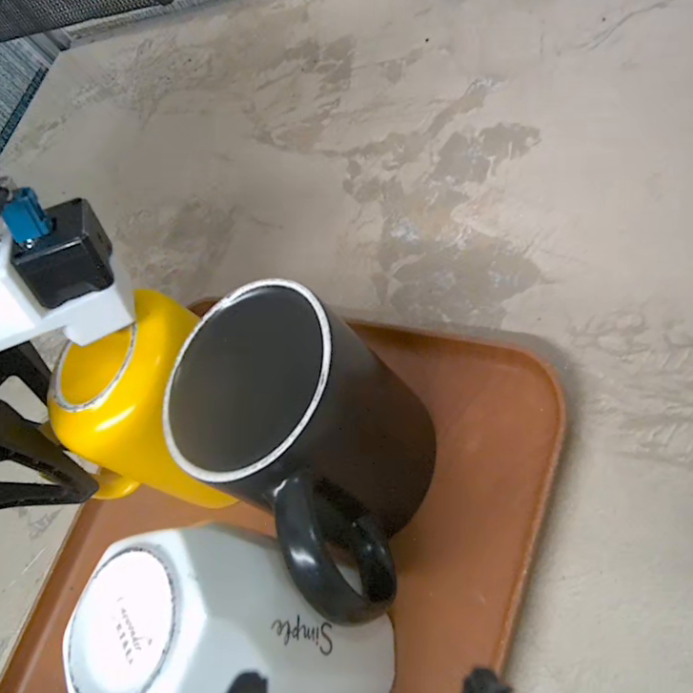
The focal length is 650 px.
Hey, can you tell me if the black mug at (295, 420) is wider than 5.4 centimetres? Yes.
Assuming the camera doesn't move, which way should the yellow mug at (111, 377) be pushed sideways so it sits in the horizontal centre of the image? right
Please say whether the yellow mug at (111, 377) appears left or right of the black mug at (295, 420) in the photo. left
